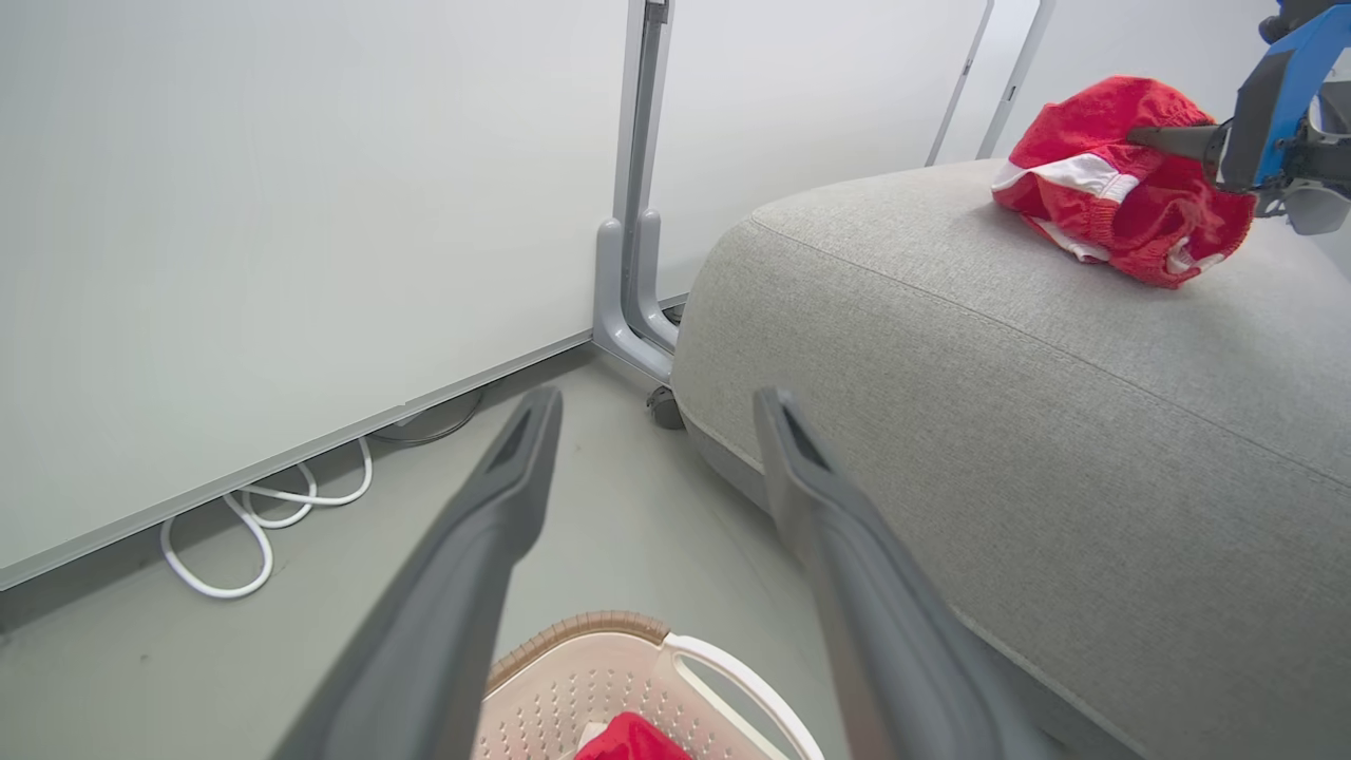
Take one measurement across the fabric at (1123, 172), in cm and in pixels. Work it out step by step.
True size ≈ 16.4 cm
Edges: (1041, 112), (1232, 253)
Apparent size = √((1232 - 1041)² + (253 - 112)²) = 237 px
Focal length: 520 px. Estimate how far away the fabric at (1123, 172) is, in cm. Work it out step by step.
Distance = focal length · true size / apparent size = 520 · 16.4 / 237 = 36.0 cm
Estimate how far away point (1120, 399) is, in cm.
29.9
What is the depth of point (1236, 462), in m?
0.266
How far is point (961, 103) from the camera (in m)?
1.323
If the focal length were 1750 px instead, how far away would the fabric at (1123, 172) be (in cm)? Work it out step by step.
Distance = focal length · true size / apparent size = 1750 · 16.4 / 237 = 121.1 cm
